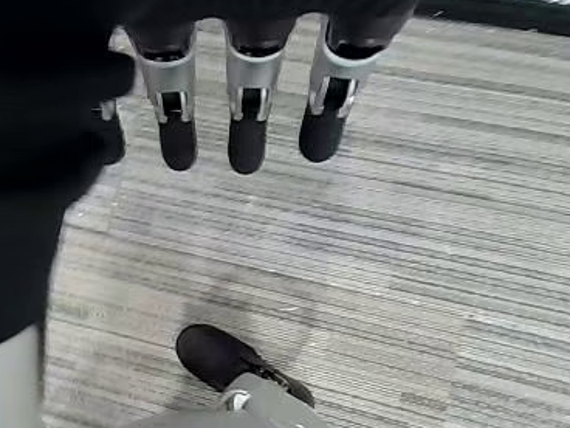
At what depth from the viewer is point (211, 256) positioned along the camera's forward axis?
64.8 cm

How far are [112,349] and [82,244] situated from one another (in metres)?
0.152

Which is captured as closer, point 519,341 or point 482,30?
point 519,341

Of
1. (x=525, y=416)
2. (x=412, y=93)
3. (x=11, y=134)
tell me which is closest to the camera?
(x=11, y=134)

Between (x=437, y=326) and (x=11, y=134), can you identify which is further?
(x=437, y=326)

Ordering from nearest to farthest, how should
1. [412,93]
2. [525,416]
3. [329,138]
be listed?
[329,138], [525,416], [412,93]

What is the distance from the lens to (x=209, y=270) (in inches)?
25.31

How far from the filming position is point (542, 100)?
720mm

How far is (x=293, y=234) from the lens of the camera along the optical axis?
662mm

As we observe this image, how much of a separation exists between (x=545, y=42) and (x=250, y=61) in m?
0.700

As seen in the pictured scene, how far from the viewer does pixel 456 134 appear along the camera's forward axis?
2.313ft

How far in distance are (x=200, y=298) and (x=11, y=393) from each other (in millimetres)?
578

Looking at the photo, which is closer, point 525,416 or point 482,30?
point 525,416

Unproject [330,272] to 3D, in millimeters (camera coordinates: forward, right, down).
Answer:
(651, 58, 76)

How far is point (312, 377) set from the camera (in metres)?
0.615

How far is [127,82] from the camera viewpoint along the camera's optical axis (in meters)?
0.070

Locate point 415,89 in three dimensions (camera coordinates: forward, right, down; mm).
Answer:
(719, 169, -163)

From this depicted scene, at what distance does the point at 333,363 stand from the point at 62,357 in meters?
0.359

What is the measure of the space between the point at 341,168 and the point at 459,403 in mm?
332

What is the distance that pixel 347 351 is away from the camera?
62.6cm

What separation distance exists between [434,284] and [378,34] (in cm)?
57.0

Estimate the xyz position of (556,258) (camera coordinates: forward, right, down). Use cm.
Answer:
(66.9, 33.1, 5.9)

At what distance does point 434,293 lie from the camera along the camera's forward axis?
2.133ft
